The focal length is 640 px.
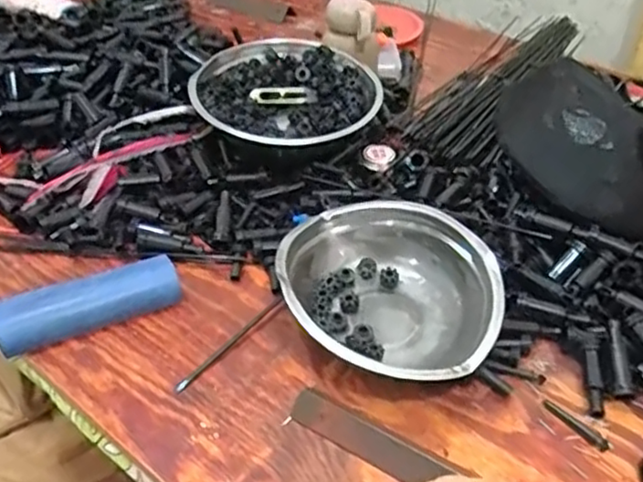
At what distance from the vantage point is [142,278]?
61.1 centimetres

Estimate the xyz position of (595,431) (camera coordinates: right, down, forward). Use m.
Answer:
(0.219, 0.153, 0.516)

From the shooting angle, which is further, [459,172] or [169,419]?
[459,172]

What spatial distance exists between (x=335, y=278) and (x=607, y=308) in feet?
0.833

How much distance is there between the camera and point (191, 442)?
0.506m

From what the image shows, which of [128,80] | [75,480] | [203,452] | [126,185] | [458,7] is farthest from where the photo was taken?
[458,7]

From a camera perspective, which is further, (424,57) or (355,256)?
(424,57)

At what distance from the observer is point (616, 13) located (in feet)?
5.843

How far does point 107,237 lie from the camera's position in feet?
2.210

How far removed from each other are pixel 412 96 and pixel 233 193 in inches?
13.84

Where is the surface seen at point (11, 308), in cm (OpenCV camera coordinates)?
(-27.8, 6.0, 57.8)

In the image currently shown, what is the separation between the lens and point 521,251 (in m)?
0.651

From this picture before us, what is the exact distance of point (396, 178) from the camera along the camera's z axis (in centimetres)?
75.3

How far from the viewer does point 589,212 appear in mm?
660

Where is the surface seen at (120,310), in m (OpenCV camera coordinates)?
(-0.188, 0.065, 0.602)

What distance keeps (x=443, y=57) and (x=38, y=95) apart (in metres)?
0.648

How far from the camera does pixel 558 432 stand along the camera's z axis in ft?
1.708

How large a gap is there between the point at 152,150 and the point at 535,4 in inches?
62.47

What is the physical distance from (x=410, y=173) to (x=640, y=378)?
12.97 inches

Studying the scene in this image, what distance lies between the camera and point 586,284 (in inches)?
24.14

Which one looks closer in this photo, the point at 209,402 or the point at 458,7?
the point at 209,402

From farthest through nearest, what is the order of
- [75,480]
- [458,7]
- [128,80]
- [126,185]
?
[458,7], [75,480], [128,80], [126,185]

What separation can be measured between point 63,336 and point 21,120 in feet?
1.196
